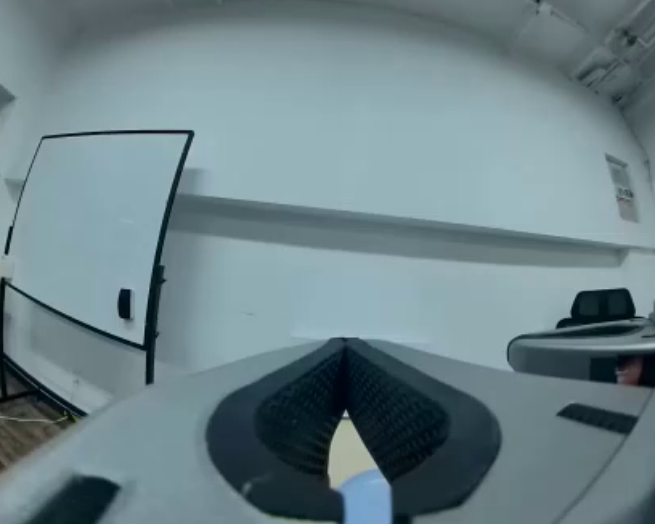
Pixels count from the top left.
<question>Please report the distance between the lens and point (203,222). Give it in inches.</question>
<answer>That's 44.9 in.</answer>
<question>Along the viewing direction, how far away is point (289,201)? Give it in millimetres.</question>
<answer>It's 992 mm away.</answer>
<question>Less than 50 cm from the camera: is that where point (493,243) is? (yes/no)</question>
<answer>No</answer>
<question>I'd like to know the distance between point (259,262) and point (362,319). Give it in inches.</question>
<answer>Roughly 21.4 in.</answer>
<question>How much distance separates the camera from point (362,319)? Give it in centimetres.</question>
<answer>It's about 111.6 cm away.</answer>
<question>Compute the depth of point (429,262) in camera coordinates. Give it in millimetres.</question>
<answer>I'd estimate 1148 mm.</answer>
